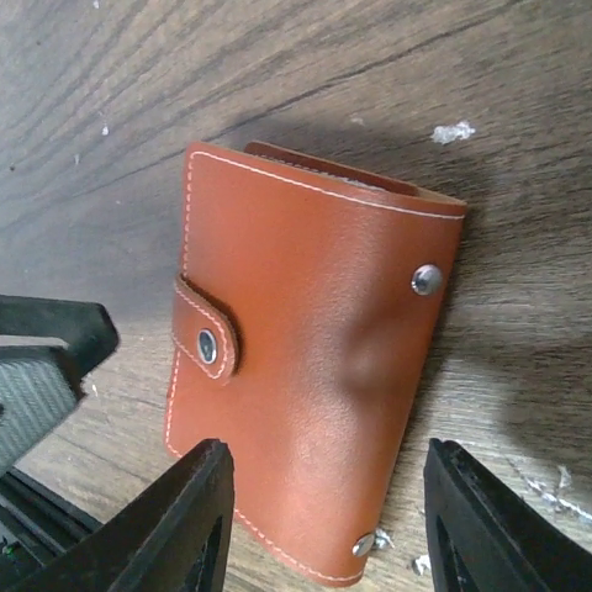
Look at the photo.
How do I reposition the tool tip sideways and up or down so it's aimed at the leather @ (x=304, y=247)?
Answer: 6 millimeters to the left and 37 millimeters up
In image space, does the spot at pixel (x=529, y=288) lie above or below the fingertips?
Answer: above
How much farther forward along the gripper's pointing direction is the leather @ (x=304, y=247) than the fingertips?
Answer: 28 millimeters
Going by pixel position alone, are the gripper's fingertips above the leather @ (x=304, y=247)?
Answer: no
